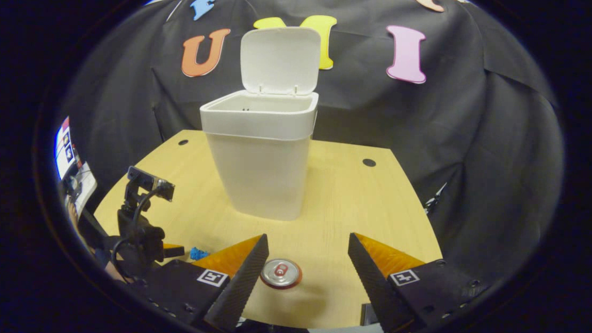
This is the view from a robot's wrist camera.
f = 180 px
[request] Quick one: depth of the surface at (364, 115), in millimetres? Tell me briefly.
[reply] In this image, the depth of the surface at (364, 115) is roughly 621 mm.
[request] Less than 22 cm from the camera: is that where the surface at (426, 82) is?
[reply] No.
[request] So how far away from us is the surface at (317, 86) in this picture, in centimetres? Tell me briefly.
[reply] The camera is separated from the surface at (317, 86) by 59.0 cm.
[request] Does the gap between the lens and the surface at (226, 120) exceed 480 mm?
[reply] No.
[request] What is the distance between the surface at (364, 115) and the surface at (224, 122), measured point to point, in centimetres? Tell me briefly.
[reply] distance from the surface at (364, 115) to the surface at (224, 122) is roughly 56.2 cm
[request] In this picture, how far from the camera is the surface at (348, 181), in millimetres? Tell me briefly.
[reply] The camera is separated from the surface at (348, 181) by 510 mm.
